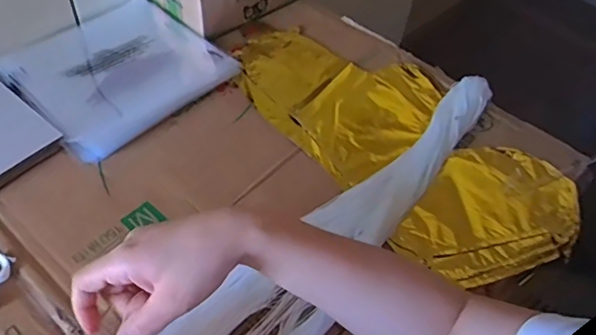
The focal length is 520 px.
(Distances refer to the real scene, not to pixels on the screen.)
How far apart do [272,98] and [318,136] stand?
0.264 feet

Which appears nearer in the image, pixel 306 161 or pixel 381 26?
pixel 306 161

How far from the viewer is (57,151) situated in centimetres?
54.9

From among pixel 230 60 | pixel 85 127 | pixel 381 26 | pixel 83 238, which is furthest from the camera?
pixel 381 26

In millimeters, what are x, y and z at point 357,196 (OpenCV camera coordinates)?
(61, 29, 537)

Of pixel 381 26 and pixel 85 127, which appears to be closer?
pixel 85 127

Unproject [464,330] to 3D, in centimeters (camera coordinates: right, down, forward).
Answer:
(12.7, 12.4, 40.2)

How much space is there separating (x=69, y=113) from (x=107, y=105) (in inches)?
1.61

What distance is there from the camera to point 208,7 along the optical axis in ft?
2.116

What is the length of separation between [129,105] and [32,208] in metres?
0.158

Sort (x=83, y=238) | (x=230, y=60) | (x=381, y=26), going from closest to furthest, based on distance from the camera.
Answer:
(x=83, y=238)
(x=230, y=60)
(x=381, y=26)

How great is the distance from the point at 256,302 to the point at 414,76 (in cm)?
37.8

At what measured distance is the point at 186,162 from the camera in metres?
0.558

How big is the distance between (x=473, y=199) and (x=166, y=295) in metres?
0.381

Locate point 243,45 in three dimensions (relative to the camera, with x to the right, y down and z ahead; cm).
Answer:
(-7.2, -16.1, 68.6)

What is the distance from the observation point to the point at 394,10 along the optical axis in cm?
129.9

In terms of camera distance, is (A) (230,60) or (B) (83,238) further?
(A) (230,60)

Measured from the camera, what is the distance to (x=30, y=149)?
54.1cm

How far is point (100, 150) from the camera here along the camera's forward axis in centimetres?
55.3

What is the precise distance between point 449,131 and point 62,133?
42.7 centimetres

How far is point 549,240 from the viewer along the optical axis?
57.0 centimetres

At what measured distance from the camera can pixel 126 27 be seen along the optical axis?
723mm

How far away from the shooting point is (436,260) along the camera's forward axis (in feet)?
1.724
